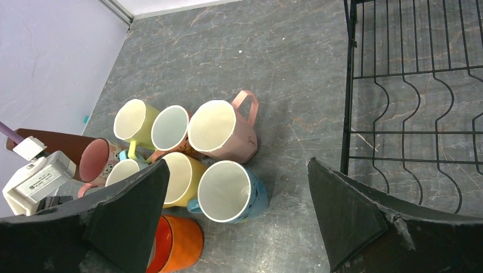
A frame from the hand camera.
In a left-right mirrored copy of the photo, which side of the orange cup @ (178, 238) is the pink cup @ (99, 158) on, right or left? right
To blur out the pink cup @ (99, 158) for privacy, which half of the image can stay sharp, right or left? right
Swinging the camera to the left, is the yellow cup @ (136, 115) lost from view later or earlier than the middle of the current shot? later
